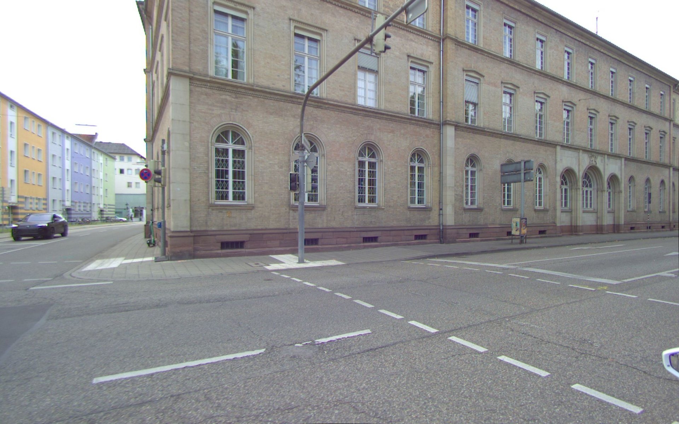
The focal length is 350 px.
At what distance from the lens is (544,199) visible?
2244 cm

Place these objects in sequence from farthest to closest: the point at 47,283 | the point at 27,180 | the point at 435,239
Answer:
the point at 27,180 > the point at 435,239 > the point at 47,283

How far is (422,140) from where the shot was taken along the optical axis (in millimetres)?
17313

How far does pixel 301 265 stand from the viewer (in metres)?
10.9

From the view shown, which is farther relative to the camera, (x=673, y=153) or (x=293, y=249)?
(x=673, y=153)

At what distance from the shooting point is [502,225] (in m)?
20.1

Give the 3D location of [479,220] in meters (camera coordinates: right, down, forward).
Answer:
(7.52, 0.31, 19.07)

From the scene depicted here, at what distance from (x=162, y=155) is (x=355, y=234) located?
8.46 metres

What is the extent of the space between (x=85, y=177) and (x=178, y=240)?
2231 inches

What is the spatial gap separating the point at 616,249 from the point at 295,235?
12.9 m

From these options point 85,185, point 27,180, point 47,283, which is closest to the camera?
point 47,283

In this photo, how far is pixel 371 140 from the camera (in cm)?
1562

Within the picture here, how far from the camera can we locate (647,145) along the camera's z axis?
31.0 meters

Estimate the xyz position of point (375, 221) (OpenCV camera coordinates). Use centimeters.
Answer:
(152, 31, 1575)

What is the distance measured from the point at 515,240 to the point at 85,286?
1827cm

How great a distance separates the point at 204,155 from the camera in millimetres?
11958

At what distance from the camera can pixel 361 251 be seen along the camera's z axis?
14.0 m

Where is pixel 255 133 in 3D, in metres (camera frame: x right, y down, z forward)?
(-3.22, -2.89, 12.89)

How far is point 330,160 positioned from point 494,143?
34.9 ft

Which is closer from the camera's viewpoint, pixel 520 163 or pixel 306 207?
pixel 306 207

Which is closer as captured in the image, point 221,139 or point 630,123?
point 221,139

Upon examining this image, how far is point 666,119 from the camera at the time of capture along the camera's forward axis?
3285 cm

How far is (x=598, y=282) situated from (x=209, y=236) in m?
11.2
